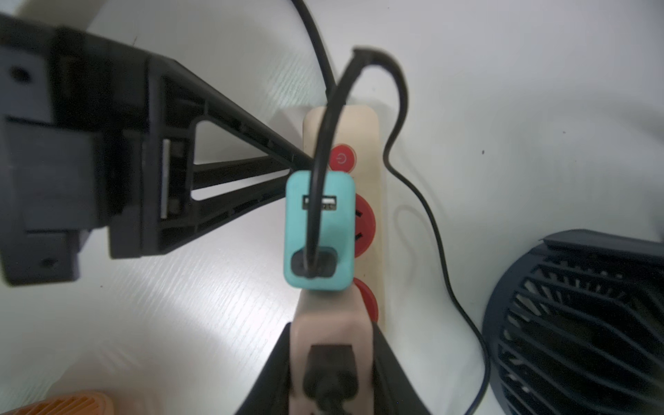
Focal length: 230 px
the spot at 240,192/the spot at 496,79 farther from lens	The spot at 496,79.
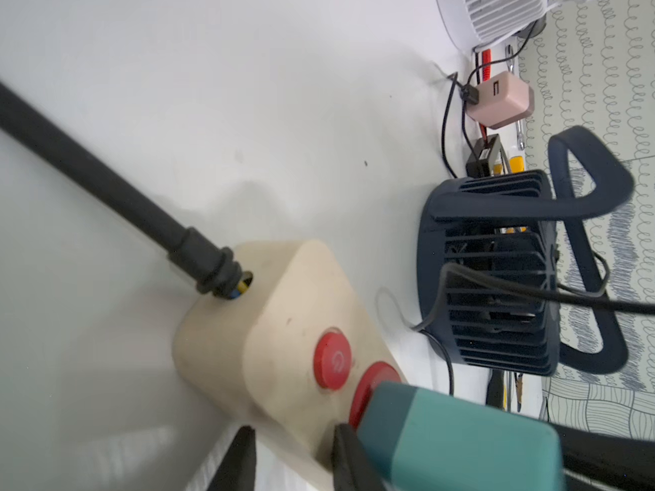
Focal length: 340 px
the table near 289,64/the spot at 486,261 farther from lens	The spot at 486,261.
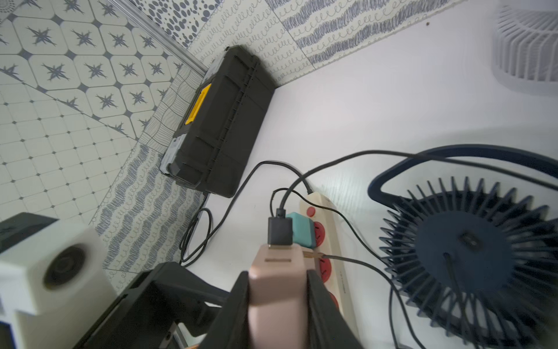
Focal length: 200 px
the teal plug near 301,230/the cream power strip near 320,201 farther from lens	The cream power strip.
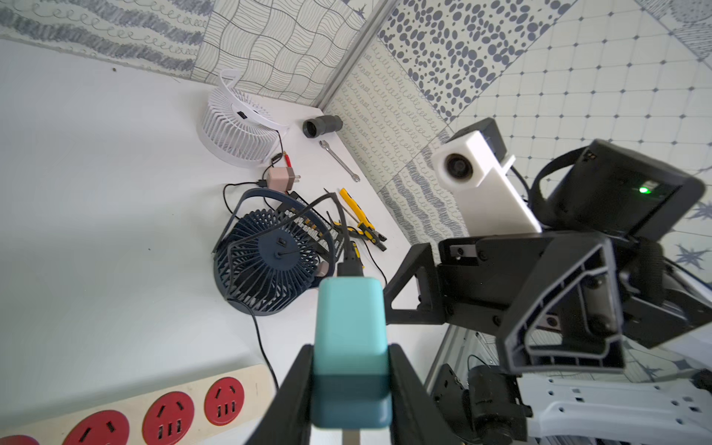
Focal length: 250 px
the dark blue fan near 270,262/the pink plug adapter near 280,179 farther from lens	The pink plug adapter.
